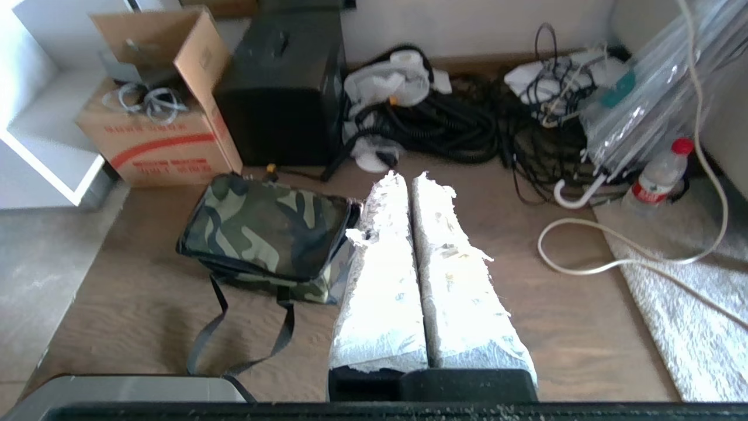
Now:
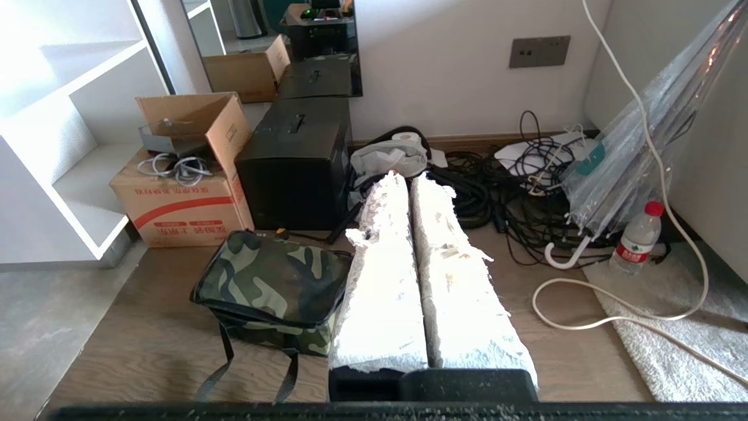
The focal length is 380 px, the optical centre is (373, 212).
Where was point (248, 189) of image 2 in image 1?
[231, 123]
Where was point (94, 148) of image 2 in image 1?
[57, 74]
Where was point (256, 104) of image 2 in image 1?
[234, 20]
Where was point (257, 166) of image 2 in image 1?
[238, 98]
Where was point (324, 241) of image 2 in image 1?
[317, 179]
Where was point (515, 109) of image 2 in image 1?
[532, 22]
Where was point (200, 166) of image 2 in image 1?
[173, 99]
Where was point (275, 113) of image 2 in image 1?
[256, 31]
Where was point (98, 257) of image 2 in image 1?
[75, 202]
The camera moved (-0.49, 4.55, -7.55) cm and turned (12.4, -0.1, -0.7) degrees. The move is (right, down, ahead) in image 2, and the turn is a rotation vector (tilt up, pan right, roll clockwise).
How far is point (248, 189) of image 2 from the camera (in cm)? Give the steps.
Same point in image 1: (231, 123)
Lens distortion: small
With the camera's turn undone = (231, 123) rotated by (-12.4, 0.1, 0.7) degrees = (236, 205)
Shift in y = 205 - 189 = 16 px
Pixels from centre = 205 - 212 = -7 px
Depth = (focal length · move down - pixels from centre · move ahead) / shift = (380 · 4.55 - (-7) · (-7.55)) / 16 = (1729 - 52.85) / 16 = 1676.15 / 16 = 104.8 cm
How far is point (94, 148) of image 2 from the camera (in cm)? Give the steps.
Same point in image 1: (57, 74)
Lens distortion: small
With the camera's turn undone = (57, 74) rotated by (-12.4, 0.1, 0.7) degrees = (76, 158)
Shift in x = 76 - 94 = -18 px
Pixels from centre = 76 - 373 = -297 px
Depth = (focal length · move right - pixels from centre · move ahead) / shift = (380 · (-0.49) - (-297) · (-7.55)) / (-18) = (-186.2 - 2242.35) / (-18) = -2428.55 / (-18) = 134.9 cm
